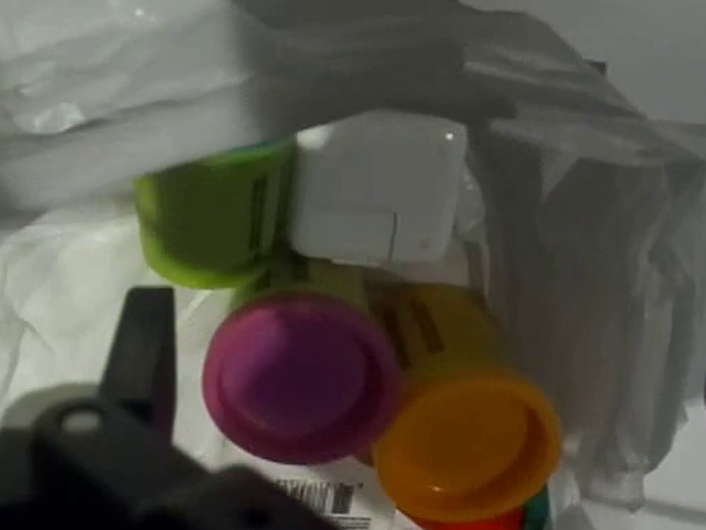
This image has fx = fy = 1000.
The purple cup seen at column 302, row 383 and point column 43, row 89 sit about 106 mm from each other.
The range from the camera to the purple cup seen at column 302, row 383 is 262 mm.
Between point column 275, row 178 and point column 671, row 493, the distance is 207 mm.
